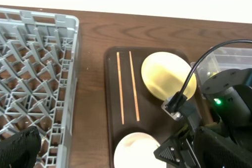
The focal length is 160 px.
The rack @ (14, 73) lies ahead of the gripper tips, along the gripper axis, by 32.6 centimeters.
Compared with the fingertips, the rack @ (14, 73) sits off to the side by 27.4 centimeters left.
